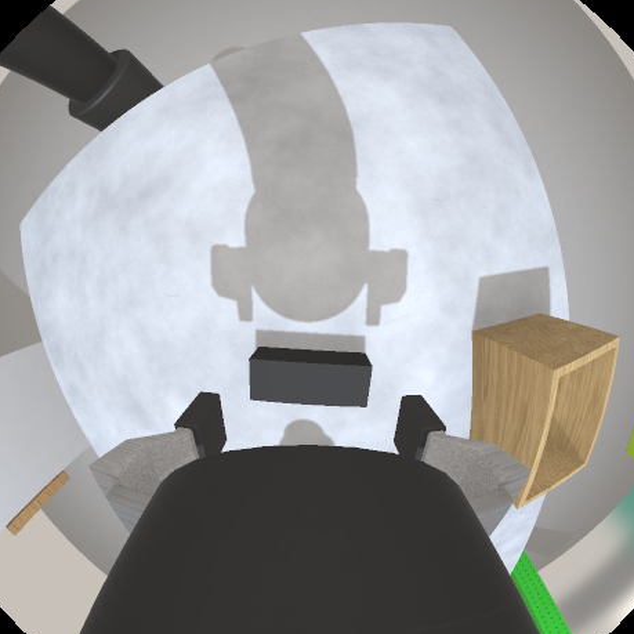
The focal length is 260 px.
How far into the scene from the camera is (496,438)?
5.73 inches

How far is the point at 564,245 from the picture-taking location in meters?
0.788

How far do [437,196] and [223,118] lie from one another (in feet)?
0.554

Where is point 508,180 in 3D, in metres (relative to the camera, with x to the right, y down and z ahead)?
(0.156, -0.114, 0.154)

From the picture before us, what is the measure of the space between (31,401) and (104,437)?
3.182 feet

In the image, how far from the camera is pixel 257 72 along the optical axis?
14.2 cm

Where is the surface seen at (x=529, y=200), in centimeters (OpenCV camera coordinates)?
(17.9, -10.1, 15.6)

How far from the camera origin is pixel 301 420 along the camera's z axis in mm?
189

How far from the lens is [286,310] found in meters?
0.175

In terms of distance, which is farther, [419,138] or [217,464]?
[419,138]

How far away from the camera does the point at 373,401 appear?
18.5 centimetres

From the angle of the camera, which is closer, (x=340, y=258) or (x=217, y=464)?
(x=217, y=464)

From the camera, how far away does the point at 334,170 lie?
158 mm

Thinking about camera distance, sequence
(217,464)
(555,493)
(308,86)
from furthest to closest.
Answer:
(555,493) → (308,86) → (217,464)

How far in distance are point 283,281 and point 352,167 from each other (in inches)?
3.60

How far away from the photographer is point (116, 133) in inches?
5.85

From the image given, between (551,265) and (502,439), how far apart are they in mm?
156
